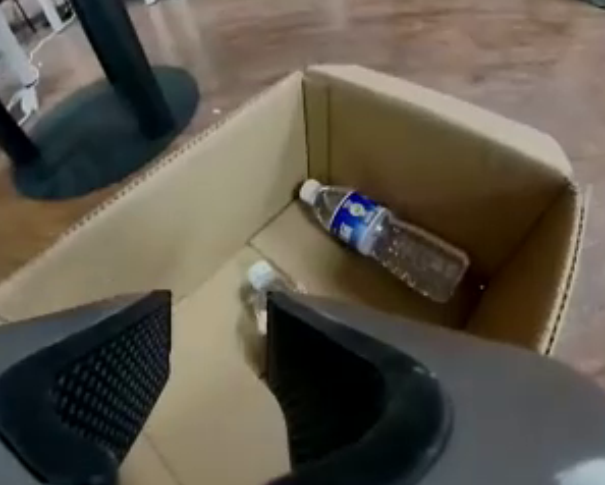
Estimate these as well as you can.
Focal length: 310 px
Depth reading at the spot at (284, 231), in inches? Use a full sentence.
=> The distance between the camera and the spot at (284, 231) comes out to 17.5 inches.
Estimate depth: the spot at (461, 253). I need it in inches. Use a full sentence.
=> From where the picture was taken, the spot at (461, 253) is about 14.1 inches away.
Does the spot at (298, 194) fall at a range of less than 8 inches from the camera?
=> no
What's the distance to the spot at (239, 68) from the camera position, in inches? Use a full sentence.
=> The range from the camera to the spot at (239, 68) is 28.1 inches.
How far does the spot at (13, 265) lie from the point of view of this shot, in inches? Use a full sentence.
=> In this image, the depth of the spot at (13, 265) is roughly 16.7 inches.
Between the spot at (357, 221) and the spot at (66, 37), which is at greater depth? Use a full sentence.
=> Depth comparison of the spot at (357, 221) and the spot at (66, 37): the farther is the spot at (66, 37).
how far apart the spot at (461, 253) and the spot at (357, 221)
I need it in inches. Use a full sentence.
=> The spot at (461, 253) and the spot at (357, 221) sit about 4.9 inches from each other.
